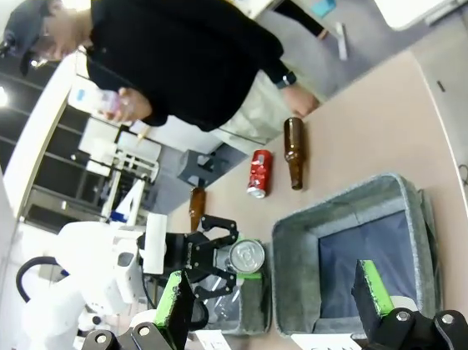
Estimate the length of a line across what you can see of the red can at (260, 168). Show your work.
Real span ≈ 13.2 cm
Opposite edges: (256, 197), (263, 150)
Span in the image = sqrt((263 - 256)^2 + (197 - 150)^2) = 48 px
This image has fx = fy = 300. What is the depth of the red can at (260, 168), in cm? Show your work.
Distance = focal length * real span / span in the image = 300 * 13.2 / 48 = 82.5 cm
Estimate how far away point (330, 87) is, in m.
2.166
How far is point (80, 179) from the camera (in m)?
5.080
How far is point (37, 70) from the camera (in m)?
4.415
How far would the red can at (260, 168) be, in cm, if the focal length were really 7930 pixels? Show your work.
Distance = focal length * real span / span in the image = 7930 * 13.2 / 48 = 2180.8 cm
